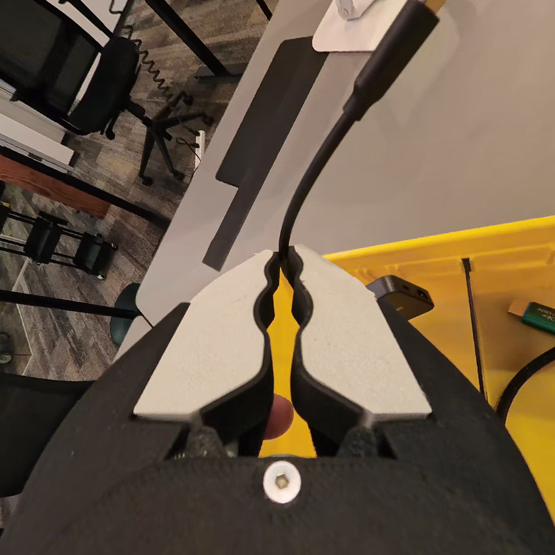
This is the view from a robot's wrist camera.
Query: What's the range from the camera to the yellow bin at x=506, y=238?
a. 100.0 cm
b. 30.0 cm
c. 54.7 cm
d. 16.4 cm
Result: d
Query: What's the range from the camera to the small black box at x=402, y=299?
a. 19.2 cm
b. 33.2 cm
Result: a
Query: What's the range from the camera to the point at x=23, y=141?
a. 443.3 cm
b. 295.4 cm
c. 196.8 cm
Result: b
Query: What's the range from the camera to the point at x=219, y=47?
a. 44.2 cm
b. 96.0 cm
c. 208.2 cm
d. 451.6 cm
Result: c
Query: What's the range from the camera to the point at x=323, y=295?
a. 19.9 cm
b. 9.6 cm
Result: b
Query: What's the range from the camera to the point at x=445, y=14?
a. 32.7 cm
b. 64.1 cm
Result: a
